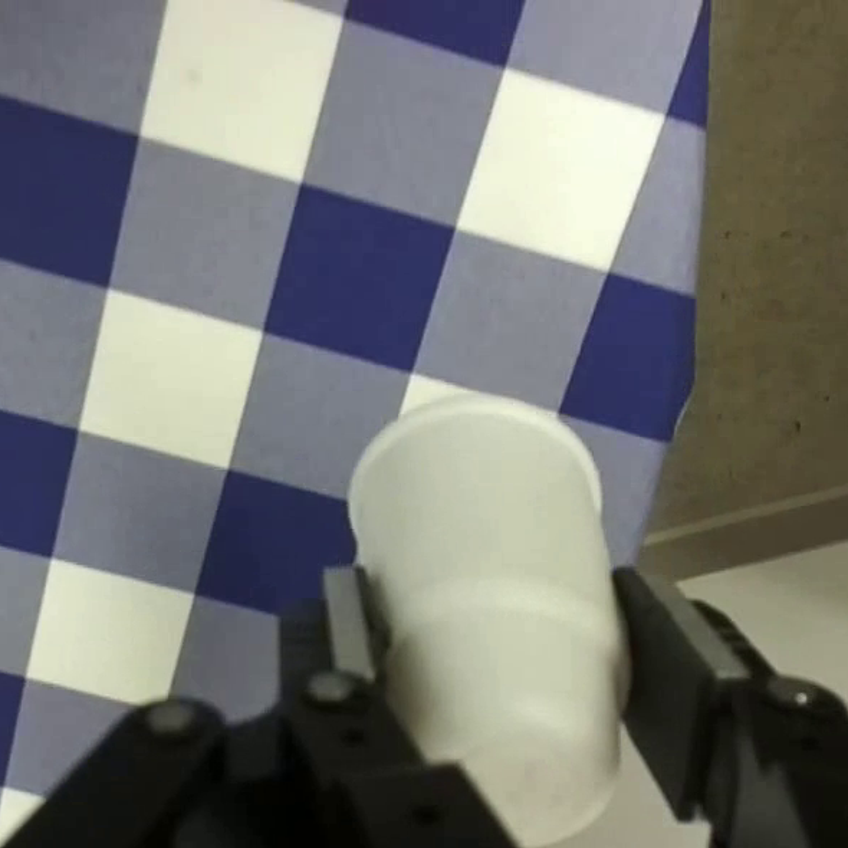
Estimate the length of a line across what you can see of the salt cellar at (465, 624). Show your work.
True size ≈ 3.4 cm
Opposite edges: (385, 638), (615, 600)
Size in the image = √((615 − 385)² + (638 − 600)²) = 233 px
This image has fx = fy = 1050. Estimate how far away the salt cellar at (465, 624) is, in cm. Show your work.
Depth = focal length × true size ÷ size in the image = 1050 × 3.4 ÷ 233 = 15.3 cm
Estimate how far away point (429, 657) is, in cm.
13.6
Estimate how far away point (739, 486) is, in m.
1.09
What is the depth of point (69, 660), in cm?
32.0
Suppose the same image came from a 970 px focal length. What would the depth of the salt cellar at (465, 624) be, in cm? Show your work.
Depth = focal length × true size ÷ size in the image = 970 × 3.4 ÷ 233 = 14.2 cm
